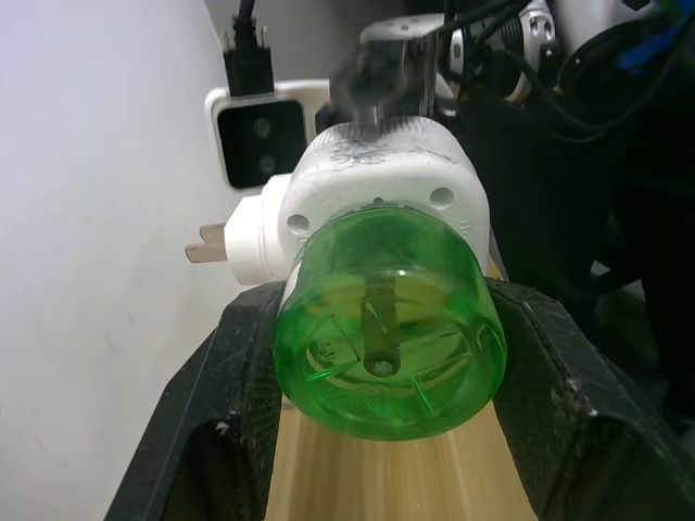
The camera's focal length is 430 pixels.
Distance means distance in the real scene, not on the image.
Straight-line distance, point <351, 487> to point <371, 386>: 12.6 inches.
The z-distance from the camera to point <248, 263> is 4.7 inches.
Comparing how far point <512, 321> and point <312, 168> are from the camera, the nearer is point <512, 321>.
Straight-line distance, point <312, 168> to point <512, 321>: 2.1 inches.
From the viewpoint of this photo, point <371, 386> is 3.2 inches away.
The range offset of point <351, 487> beyond point <556, 60> is 3.7 inches.
The distance from the camera to point <544, 485> comes out to 2.6 inches.
Measured point to point, point <556, 60> and point <544, 485> are 10.5 inches apart.
